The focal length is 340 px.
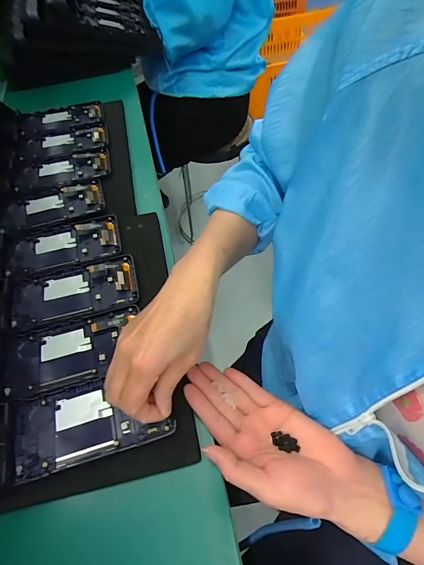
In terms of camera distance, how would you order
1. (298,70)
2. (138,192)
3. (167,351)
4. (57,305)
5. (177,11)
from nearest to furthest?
(167,351), (298,70), (57,305), (138,192), (177,11)

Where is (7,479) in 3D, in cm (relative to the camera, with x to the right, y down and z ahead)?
(-18.5, 17.8, 30.8)

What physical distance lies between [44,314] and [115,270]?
100 mm

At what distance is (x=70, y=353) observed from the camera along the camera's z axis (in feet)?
1.280

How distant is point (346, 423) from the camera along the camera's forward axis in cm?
31.1

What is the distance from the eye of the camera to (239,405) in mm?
349

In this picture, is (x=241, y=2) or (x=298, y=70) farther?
(x=241, y=2)

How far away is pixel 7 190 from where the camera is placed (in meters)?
0.522

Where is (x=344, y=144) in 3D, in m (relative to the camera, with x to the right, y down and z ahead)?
(0.095, -0.100, 0.245)

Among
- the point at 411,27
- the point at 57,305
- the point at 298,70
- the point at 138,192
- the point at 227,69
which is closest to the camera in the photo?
the point at 411,27

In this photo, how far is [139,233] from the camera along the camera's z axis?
0.491 meters

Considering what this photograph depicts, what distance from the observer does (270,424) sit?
1.096 ft

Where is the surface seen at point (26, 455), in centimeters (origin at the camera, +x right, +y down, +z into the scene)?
(-18.0, 16.8, 33.0)

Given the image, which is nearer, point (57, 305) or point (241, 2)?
point (57, 305)

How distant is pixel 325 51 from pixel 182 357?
287 mm

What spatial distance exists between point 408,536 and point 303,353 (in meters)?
0.163

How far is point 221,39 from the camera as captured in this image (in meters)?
0.797

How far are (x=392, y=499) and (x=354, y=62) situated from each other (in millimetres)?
334

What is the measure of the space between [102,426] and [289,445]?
187 mm

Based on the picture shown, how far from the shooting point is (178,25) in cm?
72.4

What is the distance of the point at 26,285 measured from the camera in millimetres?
438

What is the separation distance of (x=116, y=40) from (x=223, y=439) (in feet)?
2.570

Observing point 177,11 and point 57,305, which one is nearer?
point 57,305
